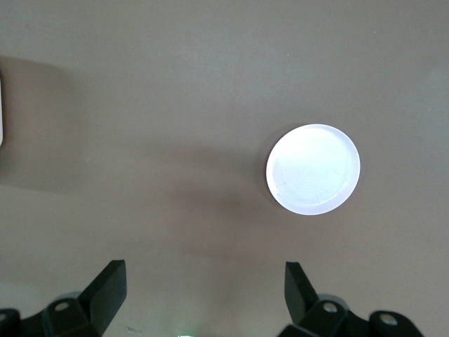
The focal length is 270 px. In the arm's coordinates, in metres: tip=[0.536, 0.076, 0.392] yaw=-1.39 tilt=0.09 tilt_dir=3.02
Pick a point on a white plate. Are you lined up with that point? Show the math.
White plate: at (313, 161)
Going straight down, the gripper lands at: (224, 159)
Error right in the image ≈ 0.181 m
Error up in the image ≈ -0.007 m
Image right, in the arm's axes = (cos(yaw), sin(yaw)) = (cos(-1.39), sin(-1.39)) = (0.180, -0.984)
Image up, in the arm's axes = (-sin(yaw), cos(yaw)) = (0.984, 0.180)
Move = error right · image right + error up · image up = 0.181 · (0.180, -0.984) + (-0.007) · (0.984, 0.180) = (0.026, -0.179) m
Goal = tip + move = (0.536, 0.076) + (0.026, -0.179) = (0.562, -0.103) m
Length of the move = √(0.026² + (-0.179)²) = 0.181 m
Lined up (within 0.02 m)? 0.181 ≥ 0.02, so no
